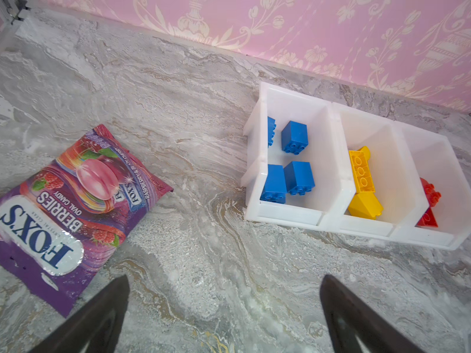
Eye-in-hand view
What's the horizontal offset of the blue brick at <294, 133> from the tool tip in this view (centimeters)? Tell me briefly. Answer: Approximately 11.6 cm right.
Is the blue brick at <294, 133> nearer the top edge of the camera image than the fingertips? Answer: Yes.
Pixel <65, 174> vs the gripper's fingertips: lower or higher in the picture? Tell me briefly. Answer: Pixel <65, 174> is higher in the picture.
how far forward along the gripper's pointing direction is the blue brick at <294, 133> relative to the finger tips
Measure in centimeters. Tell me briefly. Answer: That'd be 26.0 cm.
